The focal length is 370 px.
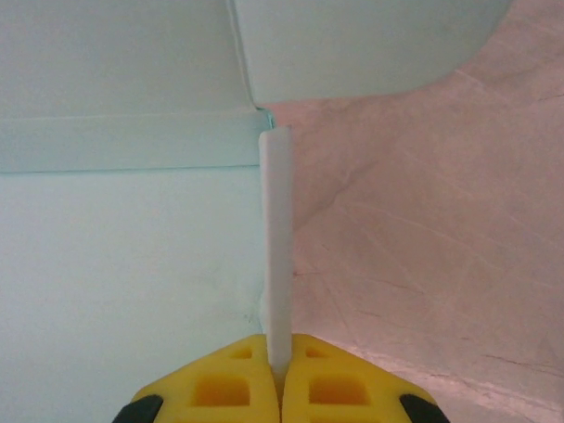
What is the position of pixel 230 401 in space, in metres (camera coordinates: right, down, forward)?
(-0.010, 0.038, 0.072)

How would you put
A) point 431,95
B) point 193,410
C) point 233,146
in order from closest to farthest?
point 193,410 < point 233,146 < point 431,95

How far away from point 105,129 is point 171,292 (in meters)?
0.05

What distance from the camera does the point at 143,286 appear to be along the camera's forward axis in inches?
4.64

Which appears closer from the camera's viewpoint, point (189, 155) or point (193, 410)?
point (193, 410)

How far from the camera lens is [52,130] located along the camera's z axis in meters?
0.10

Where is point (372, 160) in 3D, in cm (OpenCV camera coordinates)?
(3.9, -2.2, 15.9)

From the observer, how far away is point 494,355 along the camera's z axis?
0.469 feet

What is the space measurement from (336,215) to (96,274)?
10.3 centimetres

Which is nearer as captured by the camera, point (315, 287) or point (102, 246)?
point (102, 246)

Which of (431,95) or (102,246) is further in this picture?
(431,95)

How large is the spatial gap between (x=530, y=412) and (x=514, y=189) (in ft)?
0.28

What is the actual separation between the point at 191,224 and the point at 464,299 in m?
0.11

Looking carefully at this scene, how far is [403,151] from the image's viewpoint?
0.15m

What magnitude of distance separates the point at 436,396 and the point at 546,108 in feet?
0.40

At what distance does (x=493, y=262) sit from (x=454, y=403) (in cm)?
6.4

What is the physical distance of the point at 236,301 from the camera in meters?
0.12

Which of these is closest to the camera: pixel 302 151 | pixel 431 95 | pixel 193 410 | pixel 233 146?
pixel 193 410

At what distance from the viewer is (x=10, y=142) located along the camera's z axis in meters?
0.11

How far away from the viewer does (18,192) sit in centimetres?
12.2

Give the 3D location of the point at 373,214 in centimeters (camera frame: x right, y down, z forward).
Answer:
(4.0, 0.1, 16.2)

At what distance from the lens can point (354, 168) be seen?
0.536 feet

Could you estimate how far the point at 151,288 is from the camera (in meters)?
0.12
